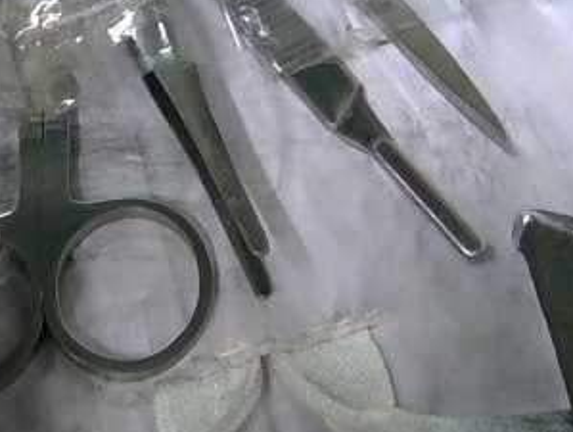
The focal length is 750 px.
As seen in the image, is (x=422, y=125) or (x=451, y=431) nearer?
(x=451, y=431)

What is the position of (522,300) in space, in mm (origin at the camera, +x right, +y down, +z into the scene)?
(29, 10, 100)

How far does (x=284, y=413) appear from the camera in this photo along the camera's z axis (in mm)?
90

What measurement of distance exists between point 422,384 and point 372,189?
0.029 meters

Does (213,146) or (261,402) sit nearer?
(261,402)

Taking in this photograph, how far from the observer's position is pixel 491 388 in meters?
0.093

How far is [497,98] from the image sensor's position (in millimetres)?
119

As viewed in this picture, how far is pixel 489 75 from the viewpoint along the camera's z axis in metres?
0.122

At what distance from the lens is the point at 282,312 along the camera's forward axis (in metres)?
0.097

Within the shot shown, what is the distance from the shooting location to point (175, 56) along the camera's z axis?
12.3cm

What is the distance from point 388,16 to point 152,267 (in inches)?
2.40

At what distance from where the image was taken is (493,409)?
9.1 centimetres

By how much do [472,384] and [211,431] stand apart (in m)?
0.031

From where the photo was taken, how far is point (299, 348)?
0.095 meters

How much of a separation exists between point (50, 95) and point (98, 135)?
12 mm

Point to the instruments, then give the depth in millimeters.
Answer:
(194,118), 113 millimeters

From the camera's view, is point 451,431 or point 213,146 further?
point 213,146

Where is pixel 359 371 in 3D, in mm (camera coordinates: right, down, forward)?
(9, 19, 93)
